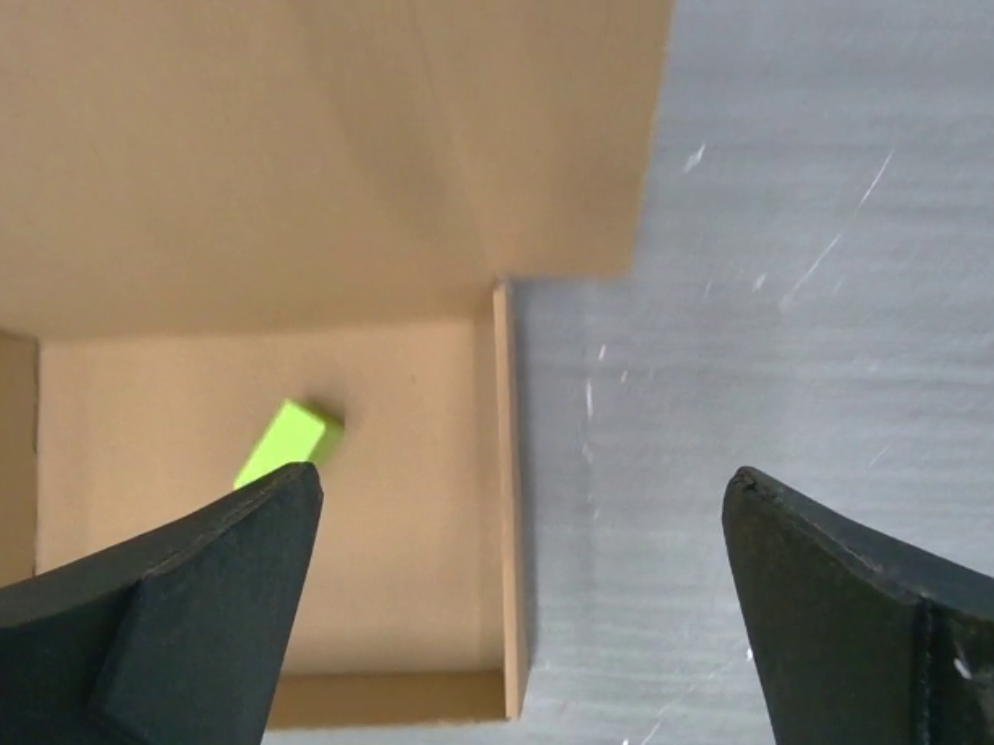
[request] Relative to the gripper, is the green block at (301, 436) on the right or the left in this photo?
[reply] Left.
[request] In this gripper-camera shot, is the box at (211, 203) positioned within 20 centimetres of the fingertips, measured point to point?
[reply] Yes.
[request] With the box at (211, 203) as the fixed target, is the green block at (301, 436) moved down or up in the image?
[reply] Up.
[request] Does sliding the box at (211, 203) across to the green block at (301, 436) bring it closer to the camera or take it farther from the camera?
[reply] Farther.
